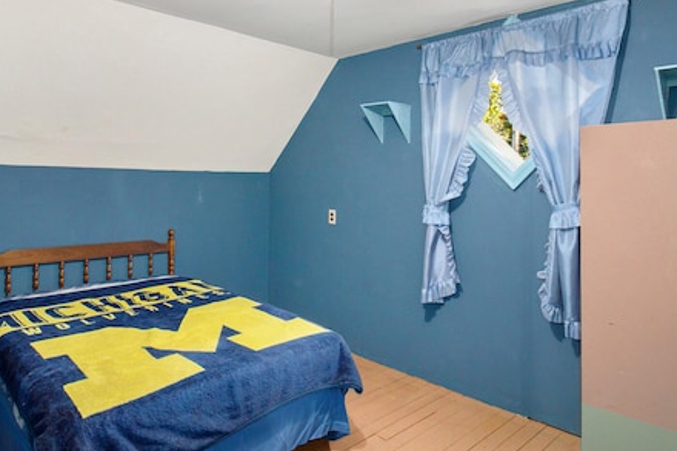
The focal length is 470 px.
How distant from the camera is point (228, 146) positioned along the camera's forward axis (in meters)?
4.07

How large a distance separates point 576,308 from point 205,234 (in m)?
2.95

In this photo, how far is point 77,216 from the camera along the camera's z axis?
339 centimetres

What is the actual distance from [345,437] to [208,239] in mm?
2193

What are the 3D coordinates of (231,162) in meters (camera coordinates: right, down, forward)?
(-1.00, -0.59, 4.26)

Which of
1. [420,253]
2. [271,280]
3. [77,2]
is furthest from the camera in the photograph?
[271,280]

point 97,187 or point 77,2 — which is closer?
point 77,2

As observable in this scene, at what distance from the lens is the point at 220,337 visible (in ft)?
8.17

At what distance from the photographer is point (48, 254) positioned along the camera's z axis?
3230 millimetres

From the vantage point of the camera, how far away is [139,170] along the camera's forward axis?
12.2 feet

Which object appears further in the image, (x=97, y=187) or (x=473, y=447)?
(x=97, y=187)

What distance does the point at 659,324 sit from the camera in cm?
218

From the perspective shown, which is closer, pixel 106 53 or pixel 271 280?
pixel 106 53

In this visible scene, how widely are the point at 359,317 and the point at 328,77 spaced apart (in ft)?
6.75

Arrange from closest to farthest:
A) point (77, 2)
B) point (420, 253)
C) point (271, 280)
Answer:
point (77, 2) < point (420, 253) < point (271, 280)

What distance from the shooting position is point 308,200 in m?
4.27

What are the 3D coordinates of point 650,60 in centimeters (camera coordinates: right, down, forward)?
(160, -86, 249)

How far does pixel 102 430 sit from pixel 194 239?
2525mm

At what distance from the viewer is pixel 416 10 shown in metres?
2.78

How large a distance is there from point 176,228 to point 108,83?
1449mm

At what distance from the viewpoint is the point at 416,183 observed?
3468mm

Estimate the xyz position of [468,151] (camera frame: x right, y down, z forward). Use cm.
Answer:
(85, -50, 314)

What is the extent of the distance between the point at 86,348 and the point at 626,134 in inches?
107
